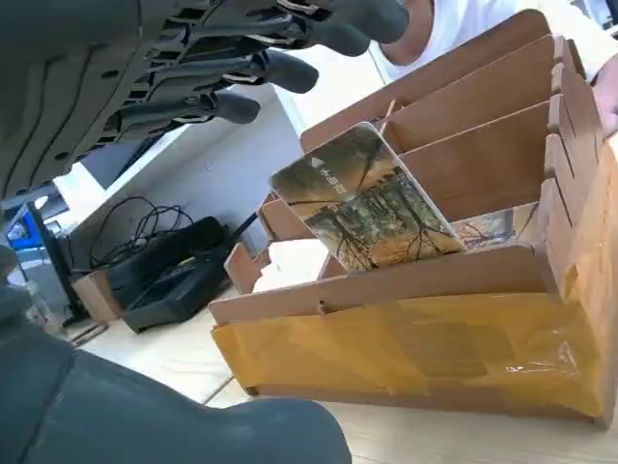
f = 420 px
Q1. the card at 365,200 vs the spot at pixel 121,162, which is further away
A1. The spot at pixel 121,162 is further away.

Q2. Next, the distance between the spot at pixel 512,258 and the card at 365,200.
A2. Estimated: 1.9 inches.

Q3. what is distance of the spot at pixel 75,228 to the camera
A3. The spot at pixel 75,228 sits about 31.5 inches away.

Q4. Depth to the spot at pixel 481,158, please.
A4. The depth is 7.5 inches.

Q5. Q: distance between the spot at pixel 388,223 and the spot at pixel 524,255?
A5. Straight line: 1.7 inches.

